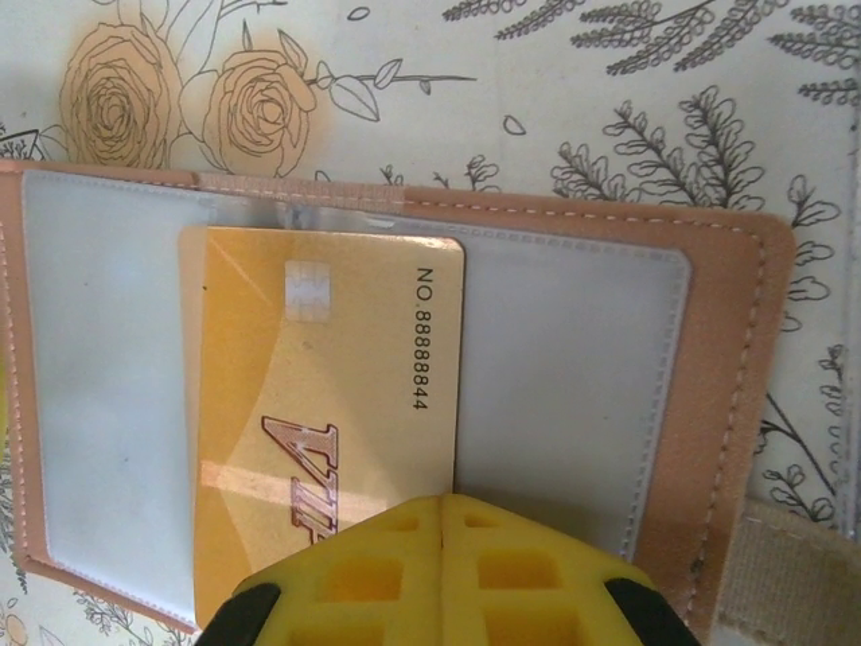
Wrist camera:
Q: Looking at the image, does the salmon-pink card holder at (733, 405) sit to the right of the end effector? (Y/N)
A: Y.
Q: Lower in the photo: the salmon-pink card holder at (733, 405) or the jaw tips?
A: The jaw tips.
